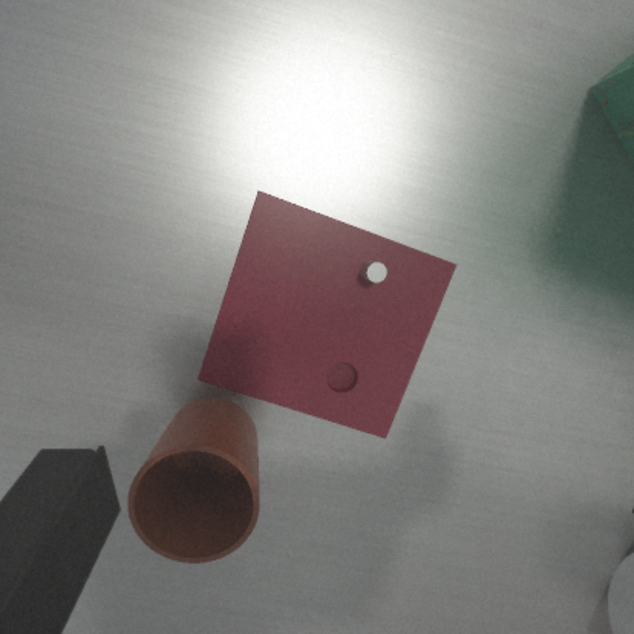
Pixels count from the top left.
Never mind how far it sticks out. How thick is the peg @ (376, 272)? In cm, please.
0.7
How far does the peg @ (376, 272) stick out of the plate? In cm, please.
1.2
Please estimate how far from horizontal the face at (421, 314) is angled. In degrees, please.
0
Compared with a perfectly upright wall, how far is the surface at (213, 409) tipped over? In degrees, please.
2
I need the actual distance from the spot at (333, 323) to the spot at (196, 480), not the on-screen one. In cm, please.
8.2
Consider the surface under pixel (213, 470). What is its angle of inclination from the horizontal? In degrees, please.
0
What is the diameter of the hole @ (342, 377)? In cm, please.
1.2
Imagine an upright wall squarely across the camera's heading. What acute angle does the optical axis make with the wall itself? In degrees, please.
10
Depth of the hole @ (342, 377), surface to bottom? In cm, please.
0.5
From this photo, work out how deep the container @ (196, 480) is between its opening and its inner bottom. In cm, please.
4.6
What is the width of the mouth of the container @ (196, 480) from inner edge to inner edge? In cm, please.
3.5
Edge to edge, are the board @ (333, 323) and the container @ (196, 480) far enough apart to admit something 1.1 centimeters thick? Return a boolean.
False
